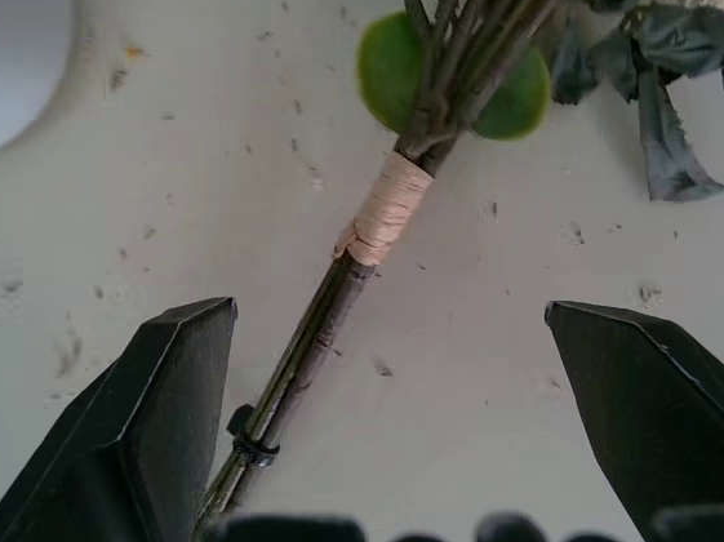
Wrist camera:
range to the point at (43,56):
14.3 cm
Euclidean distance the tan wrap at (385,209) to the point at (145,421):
8.3 cm
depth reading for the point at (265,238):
15.2 cm
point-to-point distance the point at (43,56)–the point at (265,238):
8.3 cm
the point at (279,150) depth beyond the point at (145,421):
8.8 cm
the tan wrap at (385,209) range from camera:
13.1 cm
